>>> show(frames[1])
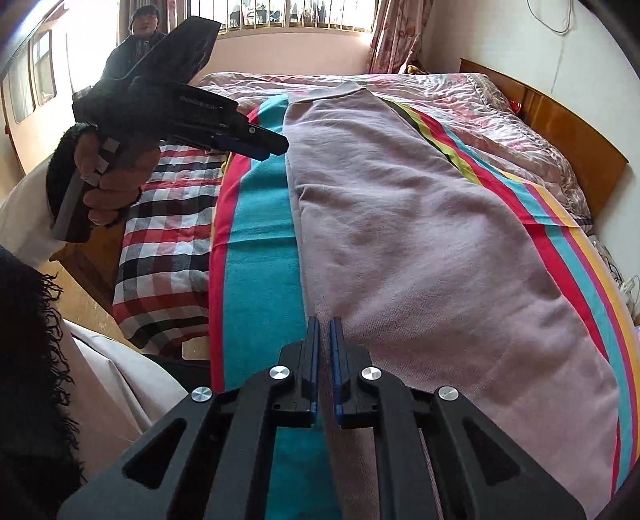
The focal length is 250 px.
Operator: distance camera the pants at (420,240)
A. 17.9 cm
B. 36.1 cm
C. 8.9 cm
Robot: A. 17.9 cm
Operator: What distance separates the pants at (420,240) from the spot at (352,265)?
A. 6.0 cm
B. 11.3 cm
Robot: A. 6.0 cm
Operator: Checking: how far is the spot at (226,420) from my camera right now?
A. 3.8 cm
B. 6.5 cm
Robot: B. 6.5 cm
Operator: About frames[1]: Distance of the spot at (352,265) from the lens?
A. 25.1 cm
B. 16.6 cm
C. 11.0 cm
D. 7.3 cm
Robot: B. 16.6 cm
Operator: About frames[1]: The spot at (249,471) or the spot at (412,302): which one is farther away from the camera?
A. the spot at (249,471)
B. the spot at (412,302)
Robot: B. the spot at (412,302)
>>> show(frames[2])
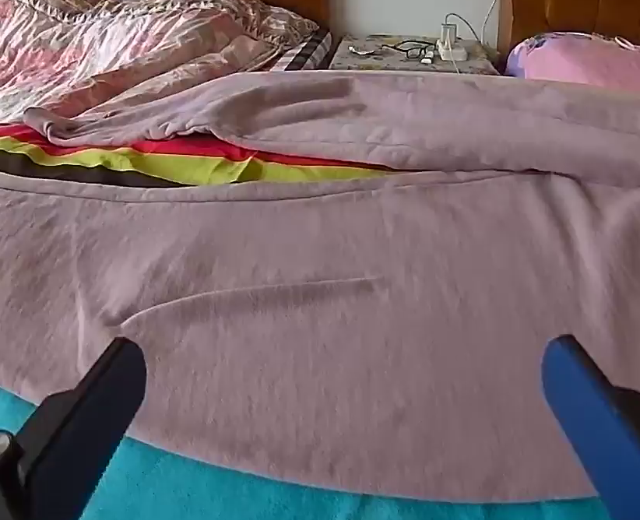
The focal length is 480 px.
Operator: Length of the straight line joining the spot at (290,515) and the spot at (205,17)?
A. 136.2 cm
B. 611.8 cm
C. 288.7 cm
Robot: A. 136.2 cm
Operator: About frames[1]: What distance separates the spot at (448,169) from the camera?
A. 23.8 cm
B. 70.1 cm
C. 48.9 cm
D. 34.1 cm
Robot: A. 23.8 cm
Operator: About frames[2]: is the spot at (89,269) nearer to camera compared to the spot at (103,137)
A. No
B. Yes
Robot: B. Yes
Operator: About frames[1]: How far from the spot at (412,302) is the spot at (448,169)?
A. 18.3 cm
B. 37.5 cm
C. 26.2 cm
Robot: A. 18.3 cm
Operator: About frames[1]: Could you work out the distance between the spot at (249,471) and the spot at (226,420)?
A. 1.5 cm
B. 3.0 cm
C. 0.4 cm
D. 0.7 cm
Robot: B. 3.0 cm
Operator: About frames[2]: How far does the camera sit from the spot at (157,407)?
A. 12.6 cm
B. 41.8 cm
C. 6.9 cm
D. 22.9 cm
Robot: D. 22.9 cm
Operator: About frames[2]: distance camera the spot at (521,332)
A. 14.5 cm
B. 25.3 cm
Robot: B. 25.3 cm
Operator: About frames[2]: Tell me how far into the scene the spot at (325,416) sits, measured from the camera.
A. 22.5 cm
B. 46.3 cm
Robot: A. 22.5 cm
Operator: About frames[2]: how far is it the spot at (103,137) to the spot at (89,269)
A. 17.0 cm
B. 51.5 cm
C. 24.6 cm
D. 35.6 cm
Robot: C. 24.6 cm
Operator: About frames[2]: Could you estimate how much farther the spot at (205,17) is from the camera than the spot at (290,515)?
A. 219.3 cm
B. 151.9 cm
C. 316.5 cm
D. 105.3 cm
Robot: D. 105.3 cm
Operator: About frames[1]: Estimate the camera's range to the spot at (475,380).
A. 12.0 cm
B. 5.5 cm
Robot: A. 12.0 cm
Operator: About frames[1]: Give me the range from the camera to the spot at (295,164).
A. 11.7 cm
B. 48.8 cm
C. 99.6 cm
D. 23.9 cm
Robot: D. 23.9 cm
